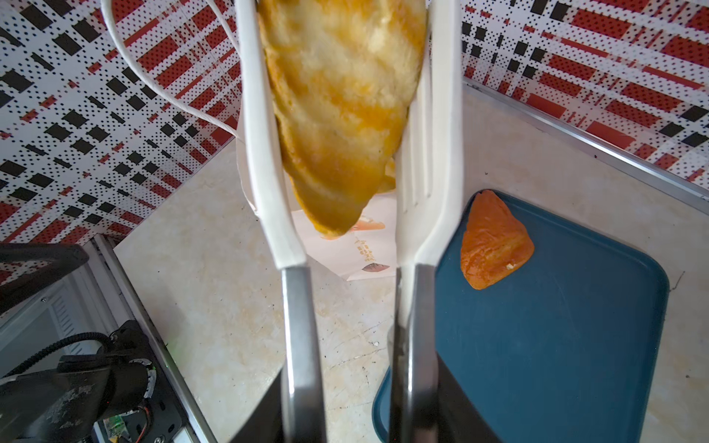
Q1. which one is more distant pixel <258, 419> or pixel <640, 103>
A1. Pixel <640, 103> is the farther one.

Q2. What's the z-distance of pixel <187, 220> from the camera?
A2. 50 cm or so.

Q3. Need depth of pixel <642, 414> from the camera.
A3. Somewhere near 29 cm.

Q4. Guess how far pixel <133, 308> is from the lens.
A4. Its depth is about 44 cm.

Q5. Pixel <529, 175> is how far from the camera?
A5. Depth: 43 cm.

Q6. What depth does the camera see pixel <83, 148> at?
A6. Estimated at 43 cm.

